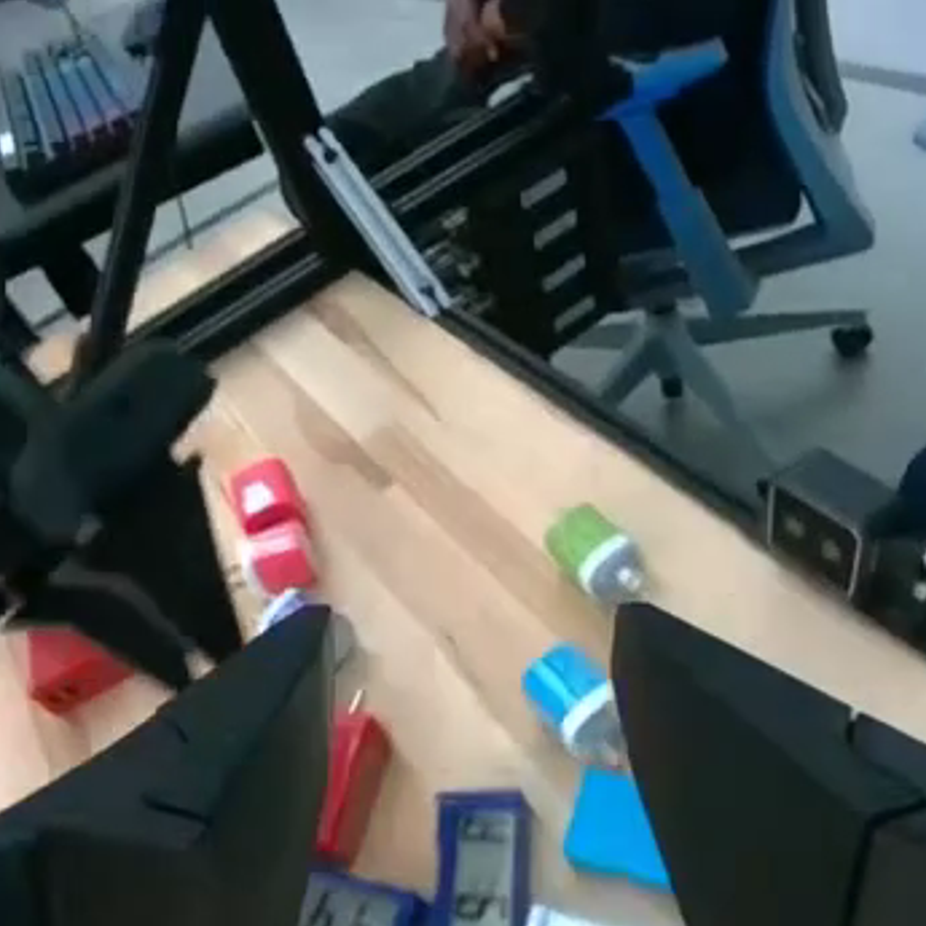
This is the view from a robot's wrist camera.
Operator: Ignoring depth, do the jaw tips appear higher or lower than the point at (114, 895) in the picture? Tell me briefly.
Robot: The jaw tips are higher in the picture.
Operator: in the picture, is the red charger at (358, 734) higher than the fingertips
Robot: No.
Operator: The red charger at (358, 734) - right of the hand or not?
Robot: no
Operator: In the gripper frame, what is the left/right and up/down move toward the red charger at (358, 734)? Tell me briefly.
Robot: Move 2.8 cm to the left and 16.5 cm down.
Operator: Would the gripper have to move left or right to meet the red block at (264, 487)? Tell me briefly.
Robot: Left, that's it.
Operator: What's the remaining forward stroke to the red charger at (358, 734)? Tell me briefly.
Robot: About 20.6 cm along the axis.
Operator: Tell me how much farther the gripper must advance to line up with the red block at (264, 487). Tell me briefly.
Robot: It's 35.4 cm.
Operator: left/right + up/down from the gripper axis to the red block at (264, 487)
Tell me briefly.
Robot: It's 8.6 cm to the left and 11.1 cm down.
